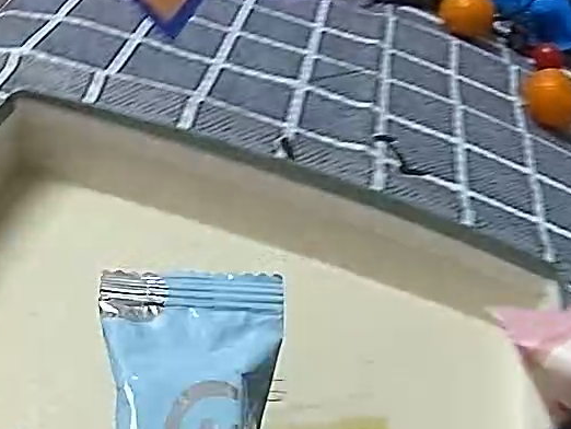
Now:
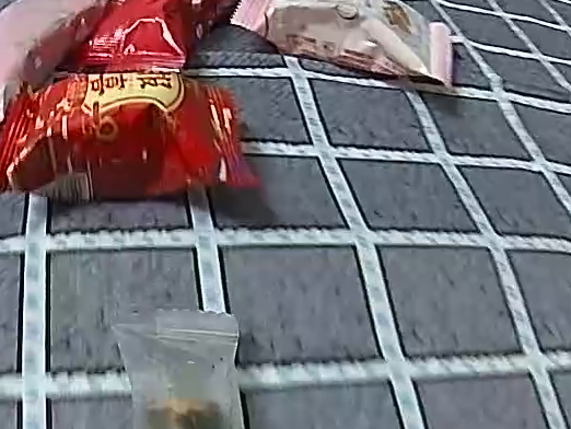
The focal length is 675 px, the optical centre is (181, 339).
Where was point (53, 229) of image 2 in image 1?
out of view
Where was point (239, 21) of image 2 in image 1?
out of view
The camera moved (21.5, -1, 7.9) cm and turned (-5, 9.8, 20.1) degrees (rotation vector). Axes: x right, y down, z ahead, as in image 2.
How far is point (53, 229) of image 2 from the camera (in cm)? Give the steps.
In image 1: out of view, so can't triangulate
Depth by eye ≈ 16.6 cm
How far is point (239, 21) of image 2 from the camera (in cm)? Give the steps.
In image 1: out of view, so can't triangulate
Depth by eye ≈ 21.0 cm
